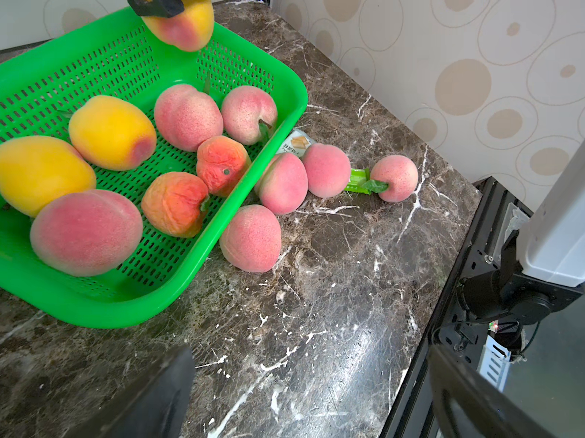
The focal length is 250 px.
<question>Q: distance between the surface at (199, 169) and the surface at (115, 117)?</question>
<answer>0.100 m</answer>
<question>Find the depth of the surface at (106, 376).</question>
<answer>0.258 m</answer>
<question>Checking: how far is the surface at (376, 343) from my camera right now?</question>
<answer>0.331 m</answer>
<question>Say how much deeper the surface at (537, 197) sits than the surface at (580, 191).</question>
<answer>0.310 m</answer>
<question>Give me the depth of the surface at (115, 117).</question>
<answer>0.291 m</answer>
